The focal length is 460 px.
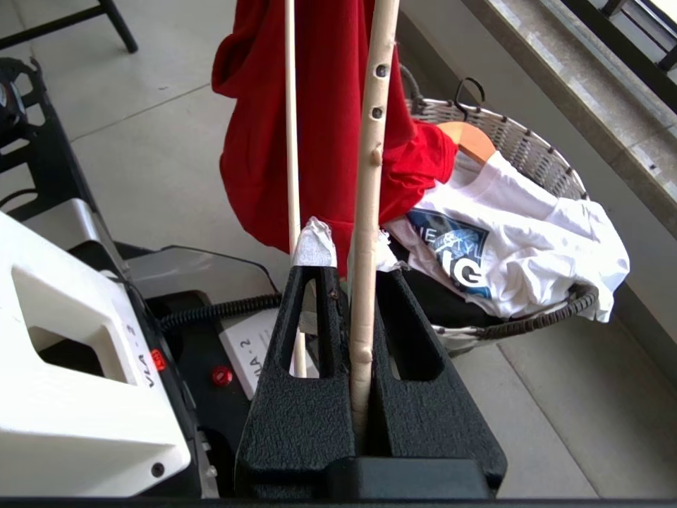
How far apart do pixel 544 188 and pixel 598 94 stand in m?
0.232

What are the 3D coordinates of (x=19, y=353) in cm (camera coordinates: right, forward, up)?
(-15.4, 20.8, -4.8)

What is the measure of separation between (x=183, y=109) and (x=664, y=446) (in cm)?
120.1

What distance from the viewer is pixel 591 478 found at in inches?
32.29

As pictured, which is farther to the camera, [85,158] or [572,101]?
[85,158]

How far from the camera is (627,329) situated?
0.922 m

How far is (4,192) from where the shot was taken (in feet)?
1.557

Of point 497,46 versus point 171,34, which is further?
point 171,34

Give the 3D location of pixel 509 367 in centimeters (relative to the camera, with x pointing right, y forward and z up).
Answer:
(31.9, 88.4, -21.2)

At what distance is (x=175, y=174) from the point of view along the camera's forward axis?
1019mm

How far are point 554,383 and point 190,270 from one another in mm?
688

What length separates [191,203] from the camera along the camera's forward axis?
3.256 feet

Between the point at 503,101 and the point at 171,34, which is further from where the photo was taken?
the point at 171,34

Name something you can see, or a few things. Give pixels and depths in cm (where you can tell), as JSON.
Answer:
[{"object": "garment", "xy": [328, 106]}, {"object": "woven basket", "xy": [526, 149], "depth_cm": 68.4}, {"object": "white printed shirt", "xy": [526, 240], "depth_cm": 59.6}, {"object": "wooden hanger", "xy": [470, 142]}]

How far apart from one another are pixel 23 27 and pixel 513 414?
4.997ft

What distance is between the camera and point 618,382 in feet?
2.900

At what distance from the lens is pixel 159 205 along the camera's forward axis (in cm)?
98.8

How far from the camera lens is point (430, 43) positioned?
1.078 m
